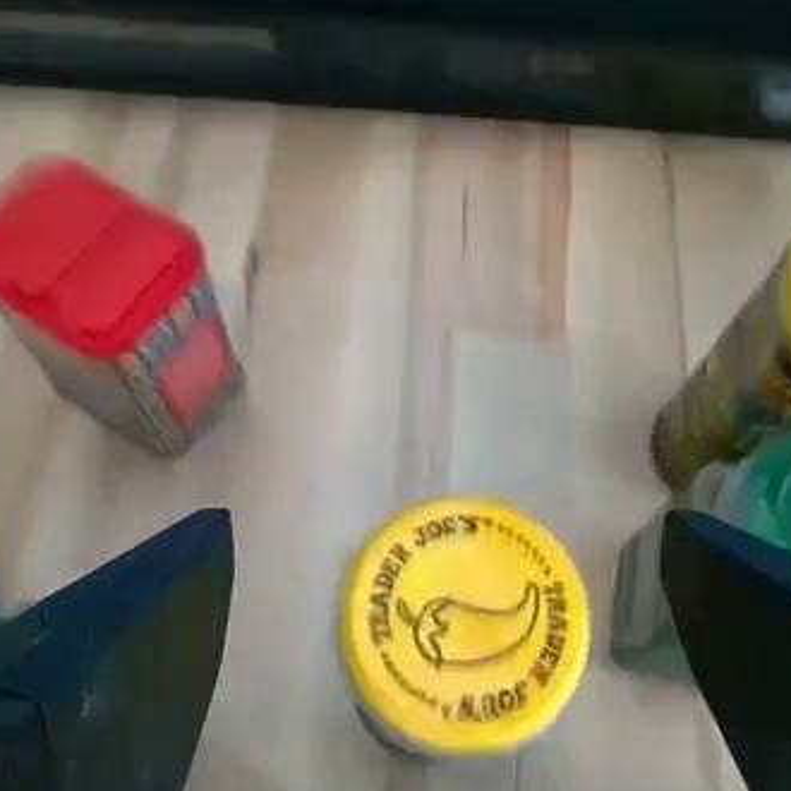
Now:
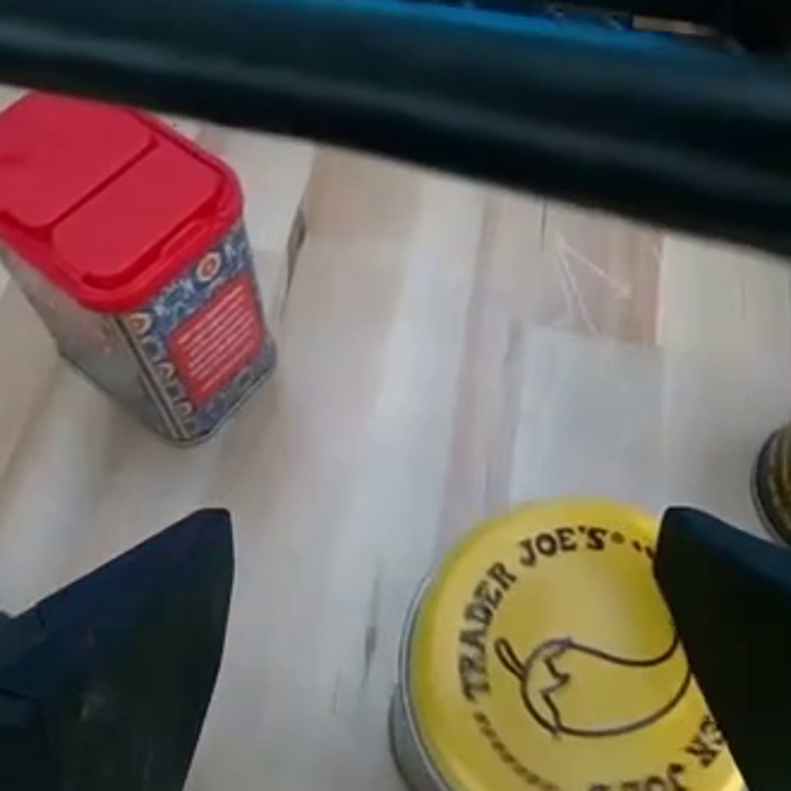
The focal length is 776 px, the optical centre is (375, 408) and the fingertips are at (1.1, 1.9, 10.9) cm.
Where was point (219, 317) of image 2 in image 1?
[193, 350]
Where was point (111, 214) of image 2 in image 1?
[97, 277]
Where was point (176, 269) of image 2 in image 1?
[154, 316]
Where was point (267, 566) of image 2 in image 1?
[251, 558]
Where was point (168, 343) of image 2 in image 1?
[153, 377]
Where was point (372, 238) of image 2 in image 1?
[318, 263]
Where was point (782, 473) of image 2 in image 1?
[671, 438]
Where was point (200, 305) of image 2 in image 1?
[176, 343]
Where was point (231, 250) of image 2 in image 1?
[198, 294]
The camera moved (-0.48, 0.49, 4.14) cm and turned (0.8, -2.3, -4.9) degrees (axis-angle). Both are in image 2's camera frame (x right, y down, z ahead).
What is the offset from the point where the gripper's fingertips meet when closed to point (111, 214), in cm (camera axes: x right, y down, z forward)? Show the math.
Same point in image 1: (97, 277)
Lens distortion: small
Without the rotation = (97, 277) rotated by (-0.8, 2.3, 4.9) degrees = (144, 268)
Shift in y = 268 - 214 = 54 px
Pixels from centre = 268 - 408 = -140 px
Depth = (focal length * move down - pixels from centre * move ahead) / shift = (776 * 0.49 - (-140) * 4.14) / 54 = (380.24 - (-579.6)) / 54 = 959.84 / 54 = 17.8 cm
Right of the camera = (x - centre x) * depth / focal length = (111 - 375) * 17.8 / 776 = -6.1 cm
Down from the camera = (y - centre y) * depth / focal length = (214 - 408) * 17.8 / 776 = -4.5 cm
From the fingertips = (right, down, depth) - fingertips = (-6.1, -4.5, 17.8) - (1.1, 1.9, 10.9) = (-7.2, -6.4, 6.9) cm
Is that point where the fingertips would close? no
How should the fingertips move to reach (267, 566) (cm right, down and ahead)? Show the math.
Same point in image 1: (251, 558)
Lens distortion: small
Without the rotation = (251, 558) rotated by (-0.8, 2.3, 4.9) degrees = (270, 559)
Shift in y = 559 - 566 = -7 px, too small to triangulate
Estimated depth ~ 22.0 cm
Right of the camera = (x - centre x) * depth / focal length = (267 - 375) * 22.0 / 776 = -3.1 cm
Down from the camera = (y - centre y) * depth / focal length = (566 - 408) * 22.0 / 776 = 4.5 cm
From the fingertips = (right, down, depth) - fingertips = (-3.1, 4.5, 22.0) - (1.1, 1.9, 10.9) = (-4.2, 2.6, 11.1) cm
Is that point where the fingertips would close? no
